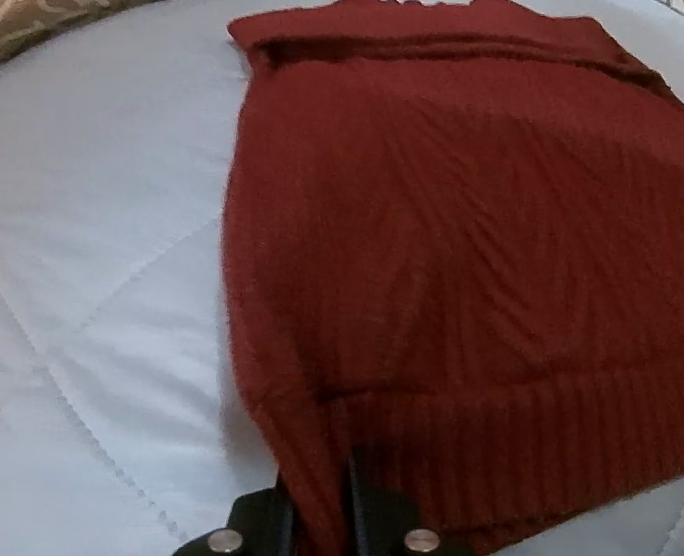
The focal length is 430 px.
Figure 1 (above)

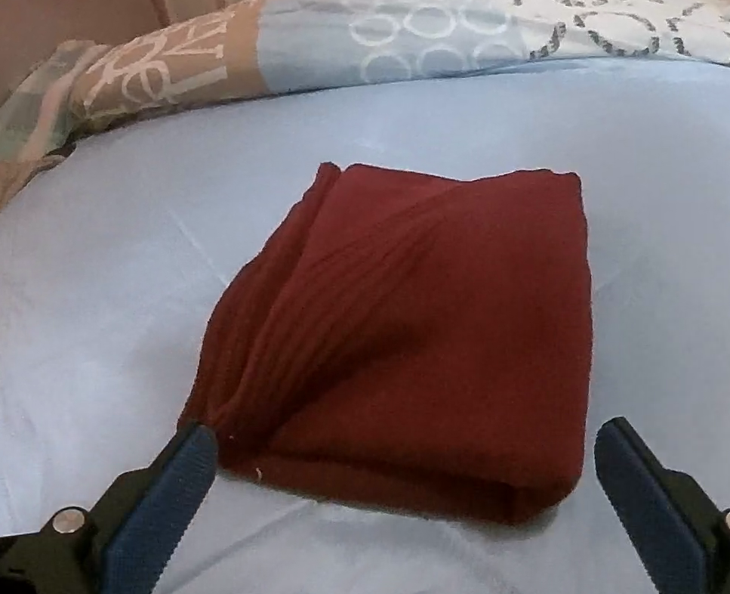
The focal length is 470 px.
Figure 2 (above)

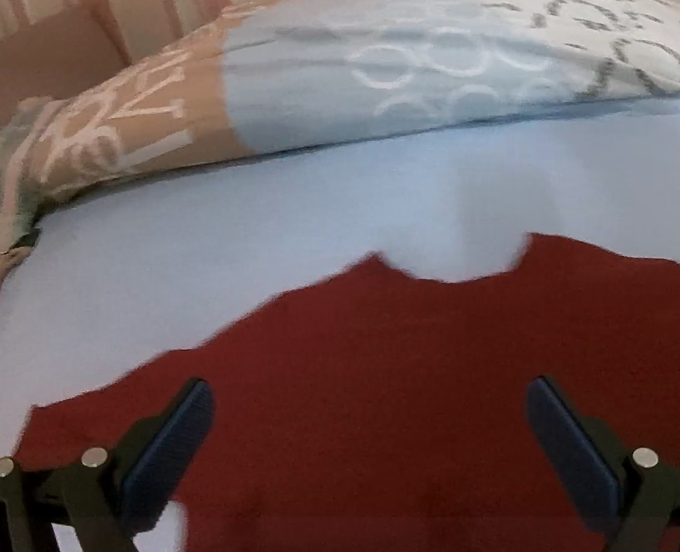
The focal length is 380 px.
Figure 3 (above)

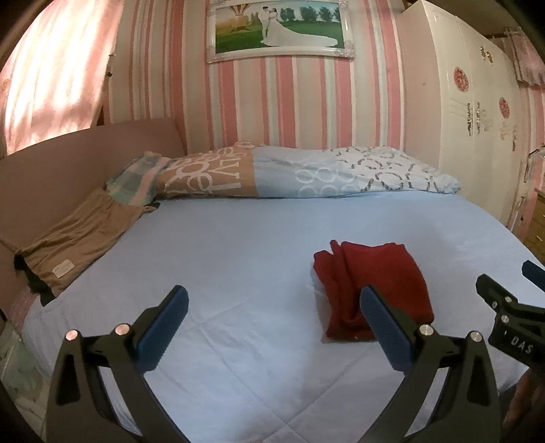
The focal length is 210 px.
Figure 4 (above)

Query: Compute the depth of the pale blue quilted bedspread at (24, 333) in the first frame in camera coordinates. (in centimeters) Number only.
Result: 17.0
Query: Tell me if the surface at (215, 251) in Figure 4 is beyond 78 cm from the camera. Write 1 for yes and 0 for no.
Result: 0
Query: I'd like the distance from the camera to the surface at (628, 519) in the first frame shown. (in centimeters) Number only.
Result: 11.3
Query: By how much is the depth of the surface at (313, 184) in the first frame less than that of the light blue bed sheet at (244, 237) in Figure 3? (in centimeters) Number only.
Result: 23.2
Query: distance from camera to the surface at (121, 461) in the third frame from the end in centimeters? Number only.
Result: 26.2
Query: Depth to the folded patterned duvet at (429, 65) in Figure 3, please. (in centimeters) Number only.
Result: 44.2
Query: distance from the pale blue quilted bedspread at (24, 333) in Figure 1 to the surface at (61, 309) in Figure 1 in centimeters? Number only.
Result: 2.5
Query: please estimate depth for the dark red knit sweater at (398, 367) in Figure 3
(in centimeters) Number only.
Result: 25.6
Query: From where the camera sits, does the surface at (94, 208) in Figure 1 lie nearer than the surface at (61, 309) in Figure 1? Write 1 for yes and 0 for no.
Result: 0
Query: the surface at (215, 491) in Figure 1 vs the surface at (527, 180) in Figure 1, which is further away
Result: surface at (527, 180) in Figure 1
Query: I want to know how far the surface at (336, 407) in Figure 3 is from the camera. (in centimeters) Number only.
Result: 24.7
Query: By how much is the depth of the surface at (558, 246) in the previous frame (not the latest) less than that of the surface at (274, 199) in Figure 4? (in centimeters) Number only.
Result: 69.4
